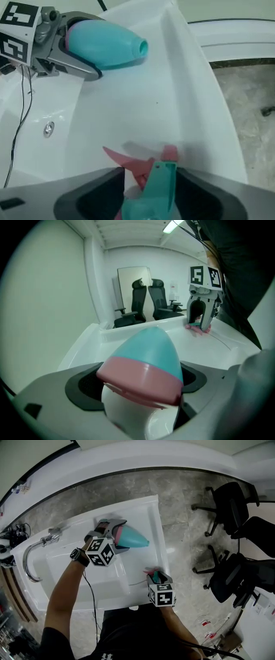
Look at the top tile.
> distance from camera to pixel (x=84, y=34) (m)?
0.165 metres
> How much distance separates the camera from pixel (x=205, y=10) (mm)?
710 millimetres
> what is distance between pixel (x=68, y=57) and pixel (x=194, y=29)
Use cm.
97.0 centimetres
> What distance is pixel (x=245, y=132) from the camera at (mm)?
586 millimetres
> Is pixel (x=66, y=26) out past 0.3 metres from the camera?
Nope
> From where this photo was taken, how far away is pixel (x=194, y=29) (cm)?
77.4 centimetres
